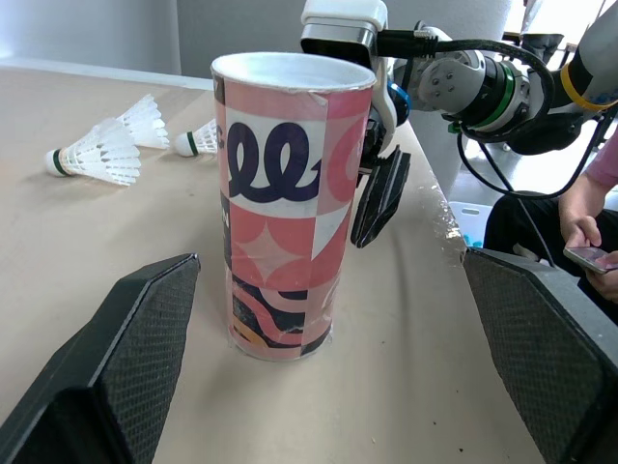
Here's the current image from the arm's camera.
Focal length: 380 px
Measure the spot at <379, 46> to the spot at <395, 178>, straight line.
1: 2 cm 2: 8 cm 3: 4 cm
=> 2: 8 cm
Measure the spot at <277, 305> to the spot at <278, 320>, straight line.
=> 1 cm
Measure the spot at <330, 367> to the spot at <218, 419>, straight line.
1: 4 cm 2: 6 cm 3: 10 cm 4: 17 cm
=> 2: 6 cm
Give me the depth of the spot at <278, 320>.
1: 13 cm 2: 18 cm 3: 9 cm 4: 6 cm
=> 2: 18 cm
